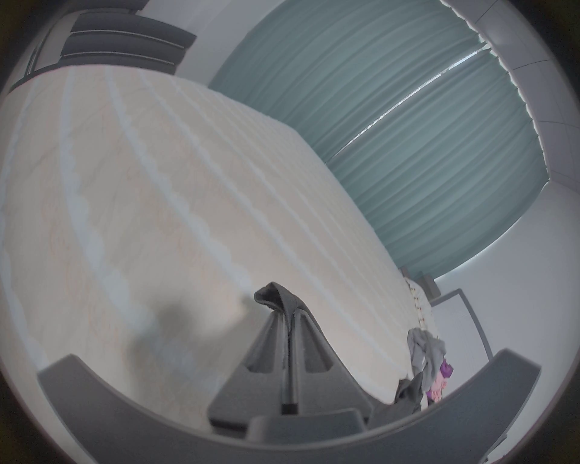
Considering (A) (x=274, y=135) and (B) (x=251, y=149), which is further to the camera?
(A) (x=274, y=135)

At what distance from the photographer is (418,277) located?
55.14 inches

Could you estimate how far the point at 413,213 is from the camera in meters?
1.191

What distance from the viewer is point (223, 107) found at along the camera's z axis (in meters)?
0.319

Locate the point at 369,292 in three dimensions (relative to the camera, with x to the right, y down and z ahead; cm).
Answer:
(19.3, 14.5, 33.7)

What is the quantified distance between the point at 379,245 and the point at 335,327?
0.877 m

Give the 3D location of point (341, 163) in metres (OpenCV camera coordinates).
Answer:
(0.454, -0.594, 1.260)

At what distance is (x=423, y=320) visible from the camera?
2.494 feet

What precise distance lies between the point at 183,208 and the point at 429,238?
183.2 centimetres

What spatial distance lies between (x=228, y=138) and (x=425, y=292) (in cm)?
194.9

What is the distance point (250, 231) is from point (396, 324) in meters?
0.505

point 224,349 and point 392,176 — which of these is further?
point 392,176

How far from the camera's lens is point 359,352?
0.599 feet

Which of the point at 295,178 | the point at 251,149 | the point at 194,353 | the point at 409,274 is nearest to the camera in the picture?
the point at 194,353

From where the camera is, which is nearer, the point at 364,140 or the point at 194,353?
the point at 194,353

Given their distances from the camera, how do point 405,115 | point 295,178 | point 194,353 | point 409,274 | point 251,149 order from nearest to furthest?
point 194,353 < point 251,149 < point 295,178 < point 405,115 < point 409,274

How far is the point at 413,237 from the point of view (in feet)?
4.173

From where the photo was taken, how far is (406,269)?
1.413m

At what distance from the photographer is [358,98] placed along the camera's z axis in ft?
3.200

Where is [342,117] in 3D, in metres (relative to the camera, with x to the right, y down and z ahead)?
(0.441, -0.957, 1.092)

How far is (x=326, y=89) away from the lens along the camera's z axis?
1.024m

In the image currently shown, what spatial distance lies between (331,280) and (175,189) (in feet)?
0.772

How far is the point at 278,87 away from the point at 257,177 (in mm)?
1546
